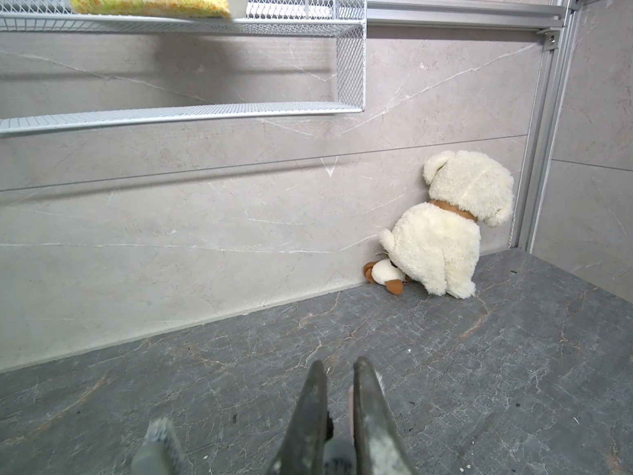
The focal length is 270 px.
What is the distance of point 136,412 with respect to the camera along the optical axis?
34.2 cm

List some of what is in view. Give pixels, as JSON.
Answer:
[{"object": "pale pink toothbrush", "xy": [351, 407]}]

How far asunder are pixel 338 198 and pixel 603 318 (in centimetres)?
43.6

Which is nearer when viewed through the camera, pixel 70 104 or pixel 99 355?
pixel 70 104

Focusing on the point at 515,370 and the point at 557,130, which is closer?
the point at 515,370

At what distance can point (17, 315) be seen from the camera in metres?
0.436

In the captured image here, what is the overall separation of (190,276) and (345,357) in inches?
10.98

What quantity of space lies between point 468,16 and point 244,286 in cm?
55.6

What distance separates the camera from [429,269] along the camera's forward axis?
1.383 feet

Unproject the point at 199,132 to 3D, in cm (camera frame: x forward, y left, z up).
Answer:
(40.1, 16.4, 14.1)

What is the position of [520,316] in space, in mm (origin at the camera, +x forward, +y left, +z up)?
(396, -312, -113)

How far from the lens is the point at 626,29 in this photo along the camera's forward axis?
374mm

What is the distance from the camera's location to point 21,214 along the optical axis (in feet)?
1.291

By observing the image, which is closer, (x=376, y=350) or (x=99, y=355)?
(x=376, y=350)

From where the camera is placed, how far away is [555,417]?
0.878ft

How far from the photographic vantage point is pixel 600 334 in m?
0.348

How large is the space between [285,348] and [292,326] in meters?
0.041

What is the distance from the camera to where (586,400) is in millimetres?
277
